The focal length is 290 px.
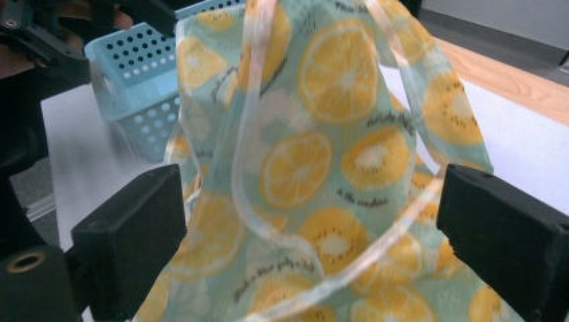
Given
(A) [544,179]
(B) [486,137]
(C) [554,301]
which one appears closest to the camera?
(C) [554,301]

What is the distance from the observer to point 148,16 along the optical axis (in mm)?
265

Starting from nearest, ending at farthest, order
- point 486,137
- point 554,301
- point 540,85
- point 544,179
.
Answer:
point 554,301, point 544,179, point 486,137, point 540,85

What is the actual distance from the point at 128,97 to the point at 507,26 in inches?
68.17

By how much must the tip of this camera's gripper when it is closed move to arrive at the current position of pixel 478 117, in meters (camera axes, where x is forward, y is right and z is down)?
(0.217, 0.212, -0.056)

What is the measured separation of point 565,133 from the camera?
11.95 inches

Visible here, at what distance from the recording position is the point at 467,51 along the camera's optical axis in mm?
452

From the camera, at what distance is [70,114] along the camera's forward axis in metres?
0.439

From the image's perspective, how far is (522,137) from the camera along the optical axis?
305 mm

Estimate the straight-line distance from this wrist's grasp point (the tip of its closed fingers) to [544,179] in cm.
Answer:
28.4

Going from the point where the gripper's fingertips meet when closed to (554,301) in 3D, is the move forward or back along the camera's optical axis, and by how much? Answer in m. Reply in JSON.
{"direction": "back", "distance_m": 0.052}

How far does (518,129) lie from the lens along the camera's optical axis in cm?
31.3

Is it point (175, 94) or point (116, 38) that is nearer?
point (175, 94)

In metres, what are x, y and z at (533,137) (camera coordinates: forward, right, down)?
(0.304, 0.262, -0.024)

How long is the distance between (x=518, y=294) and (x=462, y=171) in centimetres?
3.4

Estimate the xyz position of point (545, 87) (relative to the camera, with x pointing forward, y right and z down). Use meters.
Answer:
(0.377, 0.341, -0.095)

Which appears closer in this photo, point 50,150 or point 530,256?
point 530,256

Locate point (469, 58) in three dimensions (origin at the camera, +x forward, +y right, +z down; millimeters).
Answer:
(440, 281, -155)

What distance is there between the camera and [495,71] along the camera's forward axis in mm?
411

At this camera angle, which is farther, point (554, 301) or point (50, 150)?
point (50, 150)

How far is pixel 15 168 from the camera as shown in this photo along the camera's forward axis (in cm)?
36.5

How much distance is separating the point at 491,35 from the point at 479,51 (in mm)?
109

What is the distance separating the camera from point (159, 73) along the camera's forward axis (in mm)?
471

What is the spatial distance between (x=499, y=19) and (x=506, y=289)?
1.827 m

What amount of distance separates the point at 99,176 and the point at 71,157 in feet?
0.211

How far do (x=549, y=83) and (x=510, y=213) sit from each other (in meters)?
0.445

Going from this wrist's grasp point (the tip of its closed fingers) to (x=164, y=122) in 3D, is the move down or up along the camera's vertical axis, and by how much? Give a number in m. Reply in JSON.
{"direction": "up", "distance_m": 0.048}
